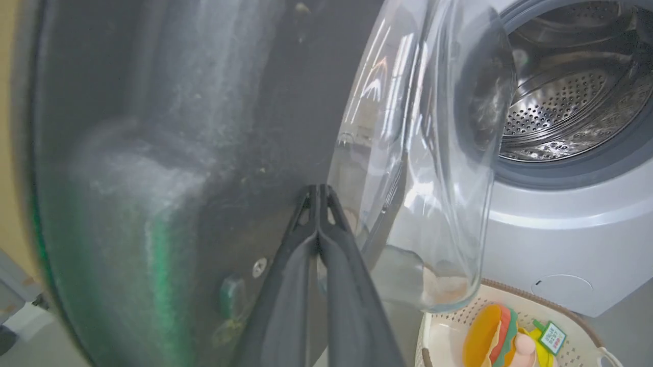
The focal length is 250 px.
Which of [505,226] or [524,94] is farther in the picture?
[524,94]

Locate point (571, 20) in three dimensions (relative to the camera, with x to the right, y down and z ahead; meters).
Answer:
(0.531, -0.334, 0.496)

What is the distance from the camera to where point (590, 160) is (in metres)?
0.416

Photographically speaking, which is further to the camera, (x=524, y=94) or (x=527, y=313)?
(x=524, y=94)

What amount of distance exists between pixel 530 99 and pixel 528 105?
0.017 metres

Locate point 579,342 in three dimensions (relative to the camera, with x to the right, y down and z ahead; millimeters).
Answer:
(457, 297, 408)

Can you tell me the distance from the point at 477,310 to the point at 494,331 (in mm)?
60

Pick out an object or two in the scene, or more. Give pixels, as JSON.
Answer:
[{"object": "glass bowl", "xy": [423, 153]}]

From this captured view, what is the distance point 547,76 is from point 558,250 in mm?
447

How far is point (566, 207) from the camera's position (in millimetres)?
454

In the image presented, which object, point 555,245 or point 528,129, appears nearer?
point 555,245

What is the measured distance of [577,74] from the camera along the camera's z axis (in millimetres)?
583

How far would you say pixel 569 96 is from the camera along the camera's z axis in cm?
60.6

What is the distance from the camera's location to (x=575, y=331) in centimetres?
41.8

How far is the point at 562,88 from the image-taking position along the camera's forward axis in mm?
610

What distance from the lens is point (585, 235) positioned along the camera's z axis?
447 millimetres

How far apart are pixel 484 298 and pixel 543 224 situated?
7.46 inches

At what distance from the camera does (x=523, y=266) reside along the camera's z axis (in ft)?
1.770
